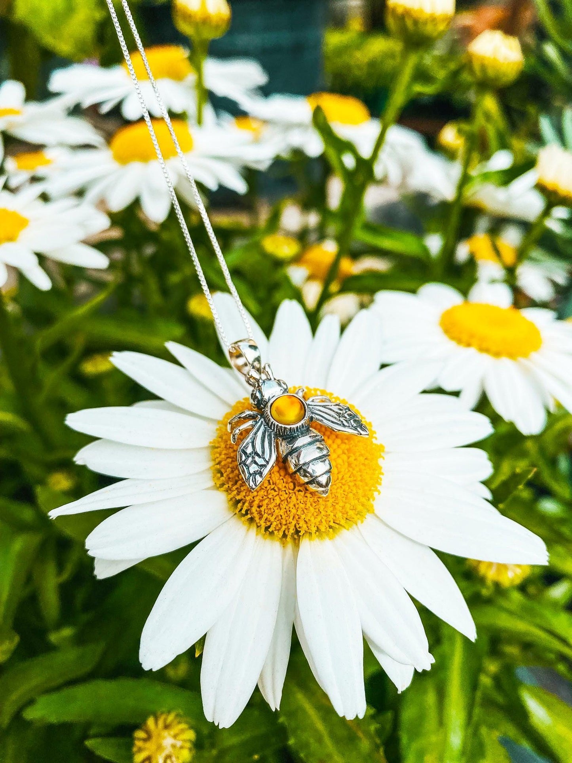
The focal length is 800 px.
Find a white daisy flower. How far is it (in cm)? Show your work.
Position in the image: (295, 523)
Edges: (78, 462), (543, 562)
Size in pixels = √((543 - 78)² + (562 - 462)²) = 476 px
Physical size ≈ 7.9 cm
Distance from the camera = focal length × physical size / size in pixels = 800 × 7.9 / 476 = 13.3 cm
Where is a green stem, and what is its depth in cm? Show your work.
Position in the image: (367, 176)
Edges: (312, 317), (415, 47)
Size in pixels = √((415 - 312)² + (317 - 47)²) = 289 px
Physical size ≈ 7.3 cm
Distance from the camera = focal length × physical size / size in pixels = 800 × 7.3 / 289 = 20.2 cm
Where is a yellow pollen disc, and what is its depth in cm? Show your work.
Position in the image: (291, 494)
Edges: (216, 484), (381, 484)
Size in pixels = 381 - 216 = 165 px
Physical size ≈ 2.8 cm
Distance from the camera = focal length × physical size / size in pixels = 800 × 2.8 / 165 = 13.6 cm
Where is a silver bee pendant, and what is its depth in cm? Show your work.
Position in the image: (284, 425)
Edges: (229, 349), (330, 484)
Size in pixels = √((330 - 229)² + (484 - 349)²) = 169 px
Physical size ≈ 2.9 cm
Distance from the camera = focal length × physical size / size in pixels = 800 × 2.9 / 169 = 13.7 cm
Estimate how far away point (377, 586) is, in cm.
12.7
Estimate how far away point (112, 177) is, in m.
0.21
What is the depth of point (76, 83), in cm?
22.5
